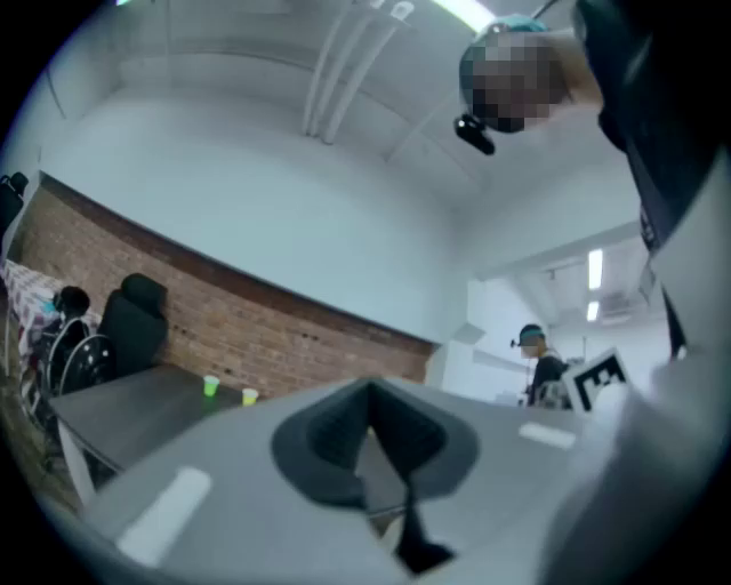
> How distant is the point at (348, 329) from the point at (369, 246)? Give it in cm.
60.4
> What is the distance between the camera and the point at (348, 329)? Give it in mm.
1152
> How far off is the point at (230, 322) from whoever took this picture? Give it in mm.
827
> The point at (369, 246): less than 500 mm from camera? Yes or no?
No.
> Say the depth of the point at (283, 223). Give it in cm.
95.4
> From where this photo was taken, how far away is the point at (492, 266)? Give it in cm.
128.8
